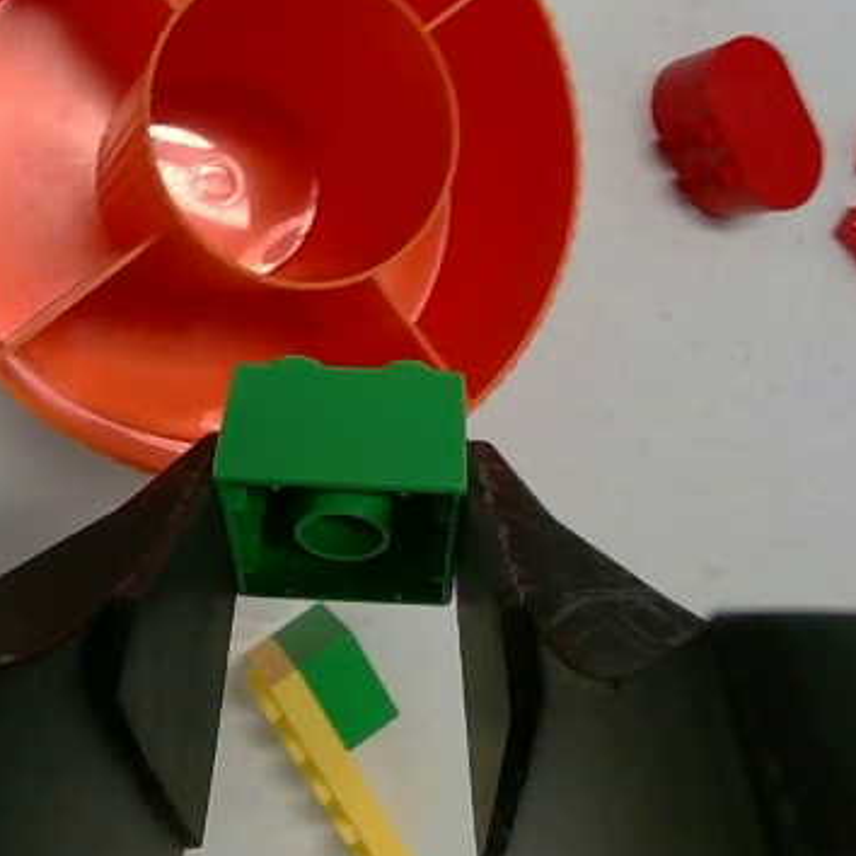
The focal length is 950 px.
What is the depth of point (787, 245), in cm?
37.2
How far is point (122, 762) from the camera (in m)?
0.082
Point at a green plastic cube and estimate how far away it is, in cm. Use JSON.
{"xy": [339, 463], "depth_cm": 12.8}
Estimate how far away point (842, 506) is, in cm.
38.7
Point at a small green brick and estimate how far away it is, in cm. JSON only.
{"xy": [317, 642], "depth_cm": 28.2}
